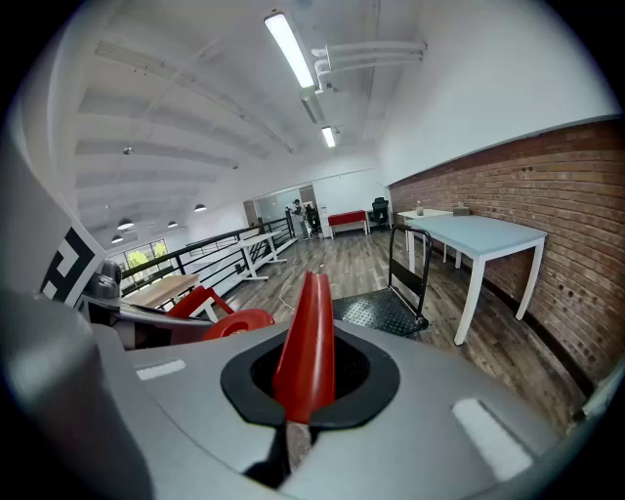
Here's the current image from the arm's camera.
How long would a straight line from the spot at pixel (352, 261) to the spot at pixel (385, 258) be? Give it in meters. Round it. about 0.60 m
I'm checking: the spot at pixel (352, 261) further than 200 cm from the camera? yes
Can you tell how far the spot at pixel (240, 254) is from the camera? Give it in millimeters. about 3076 mm
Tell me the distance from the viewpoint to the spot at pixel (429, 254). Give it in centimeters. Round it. about 73 cm
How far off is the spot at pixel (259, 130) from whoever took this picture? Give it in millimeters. about 2894 mm
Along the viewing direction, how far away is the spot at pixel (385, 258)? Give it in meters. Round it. about 2.45 m
